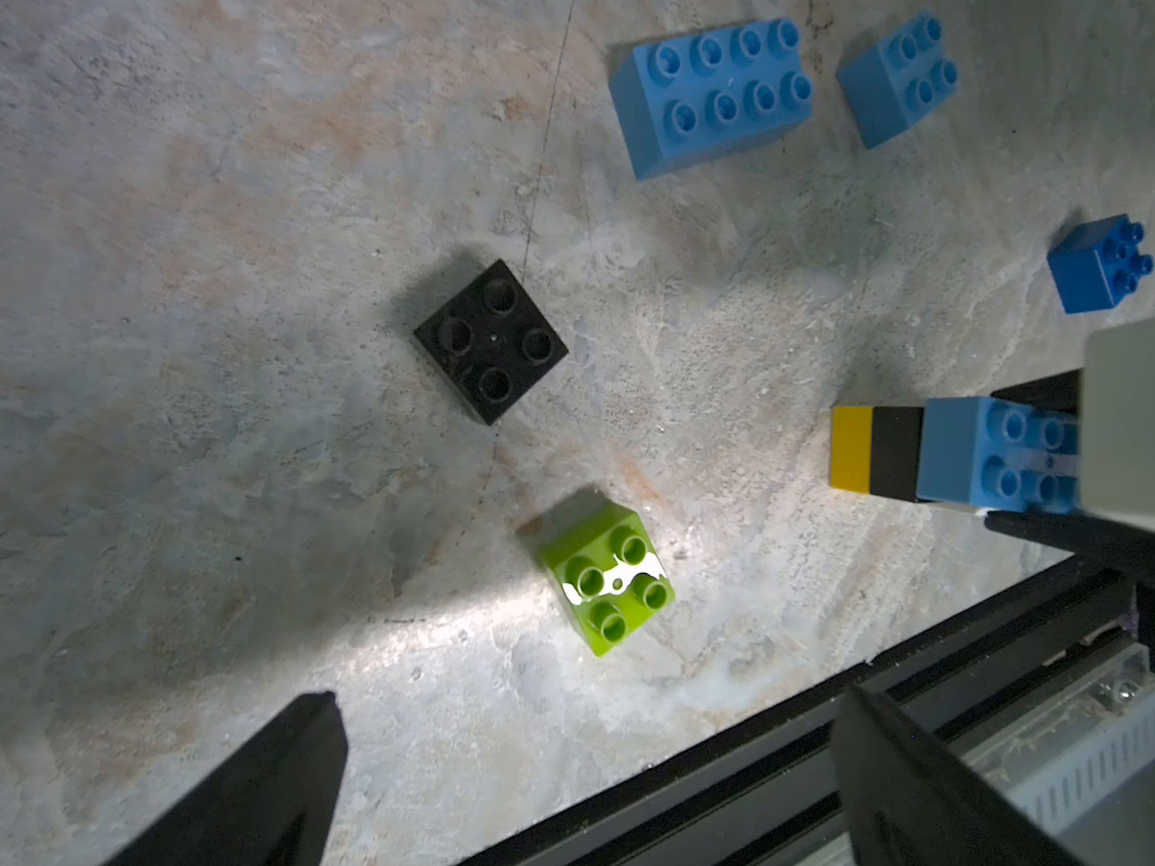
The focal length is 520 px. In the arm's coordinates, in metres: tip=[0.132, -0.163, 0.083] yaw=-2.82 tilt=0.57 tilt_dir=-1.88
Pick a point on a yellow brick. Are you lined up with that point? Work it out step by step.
Yellow brick: pixel (850, 417)
Going straight down, the gripper lands at: (501, 584)
Gap right in the picture ≈ 0.137 m
Gap up in the picture ≈ 0.048 m
Picture right, in the arm's axes = (cos(yaw), sin(yaw)) = (cos(-2.82), sin(-2.82)) = (-0.949, -0.316)
Picture up, in the arm's axes = (-sin(yaw), cos(yaw)) = (0.316, -0.949)
Move = gap right × picture right + gap up × picture up = 0.137 × (-0.949, -0.316) + 0.048 × (0.316, -0.949) = (-0.115, -0.089) m
New position = tip + move = (0.132, -0.163) + (-0.115, -0.089) = (0.017, -0.252) m
Distance to move = √((-0.115)² + (-0.089)²) = 0.145 m
Lined up (within 0.02 m)? 0.145 ≥ 0.02, so no
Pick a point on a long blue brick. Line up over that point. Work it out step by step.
Long blue brick: pixel (711, 95)
Going straight down, the gripper lands at: (501, 584)
Gap right in the picture ≈ 0.063 m
Gap up in the picture ≈ 0.145 m
Picture right, in the arm's axes = (cos(yaw), sin(yaw)) = (cos(-2.82), sin(-2.82)) = (-0.949, -0.316)
Picture up, in the arm's axes = (-sin(yaw), cos(yaw)) = (0.316, -0.949)
Move = gap right × picture right + gap up × picture up = 0.063 × (-0.949, -0.316) + 0.145 × (0.316, -0.949) = (-0.014, -0.158) m
New position = tip + move = (0.132, -0.163) + (-0.014, -0.158) = (0.118, -0.321) m
Distance to move = √((-0.014)² + (-0.158)²) = 0.159 m
Lined up before the move (within 0.02 m)? 0.159 ≥ 0.02, so no
